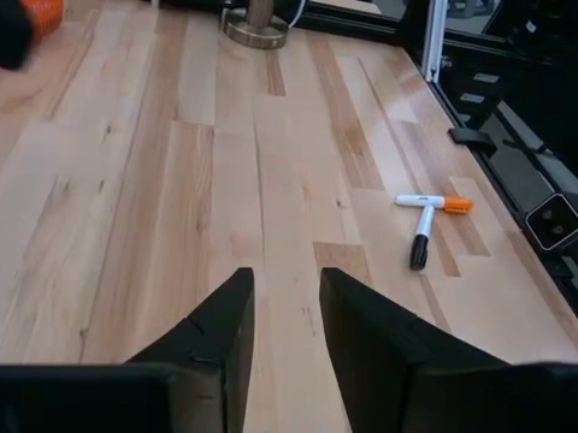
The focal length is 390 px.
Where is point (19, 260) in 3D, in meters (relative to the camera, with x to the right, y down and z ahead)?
(-0.188, 0.031, 0.255)

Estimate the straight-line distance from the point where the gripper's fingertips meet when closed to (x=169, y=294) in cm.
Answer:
18.5

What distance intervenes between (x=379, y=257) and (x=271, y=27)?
404 mm

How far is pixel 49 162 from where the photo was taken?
1.050ft

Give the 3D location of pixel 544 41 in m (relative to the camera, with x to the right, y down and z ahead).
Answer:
(0.439, -0.302, 0.710)

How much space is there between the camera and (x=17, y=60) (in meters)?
0.156

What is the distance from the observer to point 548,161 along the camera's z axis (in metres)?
2.348

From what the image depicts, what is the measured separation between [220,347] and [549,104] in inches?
116.90

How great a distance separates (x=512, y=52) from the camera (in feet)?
2.397

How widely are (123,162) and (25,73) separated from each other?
17.3 cm

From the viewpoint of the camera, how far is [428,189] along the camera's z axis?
43.0 centimetres

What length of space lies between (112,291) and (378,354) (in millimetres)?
234

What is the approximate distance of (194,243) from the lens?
304mm

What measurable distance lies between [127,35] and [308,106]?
25.6 cm

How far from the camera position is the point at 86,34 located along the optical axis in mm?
471

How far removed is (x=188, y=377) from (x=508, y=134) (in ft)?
9.378

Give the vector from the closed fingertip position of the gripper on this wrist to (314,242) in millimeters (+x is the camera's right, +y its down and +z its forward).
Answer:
(21, 2, 228)

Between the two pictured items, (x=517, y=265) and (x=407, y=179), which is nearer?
(x=517, y=265)

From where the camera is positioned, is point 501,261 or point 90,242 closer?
point 90,242

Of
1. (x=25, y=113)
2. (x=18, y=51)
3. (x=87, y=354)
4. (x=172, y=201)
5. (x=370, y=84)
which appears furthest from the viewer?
(x=370, y=84)

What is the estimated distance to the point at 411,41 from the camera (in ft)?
2.200

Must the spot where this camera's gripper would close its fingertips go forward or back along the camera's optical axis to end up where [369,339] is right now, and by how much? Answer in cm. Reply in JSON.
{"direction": "back", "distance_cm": 3.4}

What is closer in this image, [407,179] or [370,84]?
[407,179]

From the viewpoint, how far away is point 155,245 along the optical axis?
0.293m

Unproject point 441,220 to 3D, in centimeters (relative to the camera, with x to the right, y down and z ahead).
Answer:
(15.0, 0.4, 40.0)

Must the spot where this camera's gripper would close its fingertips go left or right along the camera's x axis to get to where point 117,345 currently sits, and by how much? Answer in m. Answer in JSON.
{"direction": "left", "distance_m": 0.109}

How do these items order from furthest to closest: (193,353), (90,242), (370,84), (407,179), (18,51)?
(370,84) > (407,179) > (90,242) > (18,51) > (193,353)
